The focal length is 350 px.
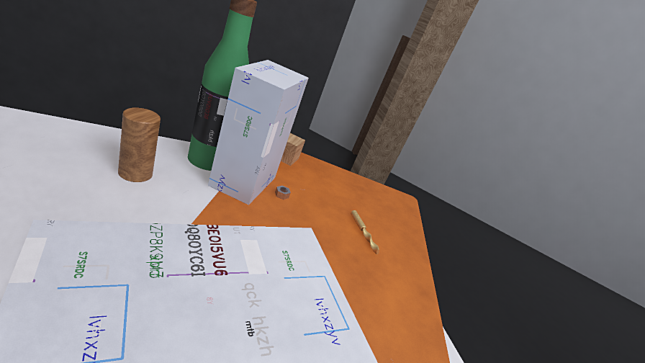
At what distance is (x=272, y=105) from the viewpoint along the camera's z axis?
0.407 meters

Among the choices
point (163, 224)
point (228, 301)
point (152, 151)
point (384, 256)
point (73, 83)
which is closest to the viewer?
point (228, 301)

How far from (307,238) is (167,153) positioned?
0.239m

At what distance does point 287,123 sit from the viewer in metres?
0.479

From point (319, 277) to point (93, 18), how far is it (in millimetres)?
713

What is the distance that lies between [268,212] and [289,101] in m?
0.149

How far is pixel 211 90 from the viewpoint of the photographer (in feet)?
1.492

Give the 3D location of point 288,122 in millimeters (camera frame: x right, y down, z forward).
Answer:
(-46, -80, 479)

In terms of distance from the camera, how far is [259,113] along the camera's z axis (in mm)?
415

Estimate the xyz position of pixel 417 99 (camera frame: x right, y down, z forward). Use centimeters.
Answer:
(64.9, -56.5, 242.8)

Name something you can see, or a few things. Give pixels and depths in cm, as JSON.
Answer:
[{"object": "nut", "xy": [282, 192], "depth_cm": 50.9}, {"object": "cylinder", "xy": [138, 144], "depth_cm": 40.8}, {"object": "bottle", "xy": [219, 83], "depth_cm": 44.8}]

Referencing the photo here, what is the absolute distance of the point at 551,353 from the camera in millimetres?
1861

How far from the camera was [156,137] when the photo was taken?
422mm

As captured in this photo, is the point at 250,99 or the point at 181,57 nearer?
the point at 250,99

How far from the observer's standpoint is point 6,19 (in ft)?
2.256

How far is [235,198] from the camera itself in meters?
0.474

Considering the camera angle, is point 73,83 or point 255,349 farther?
point 73,83

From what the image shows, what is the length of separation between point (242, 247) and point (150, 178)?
156mm
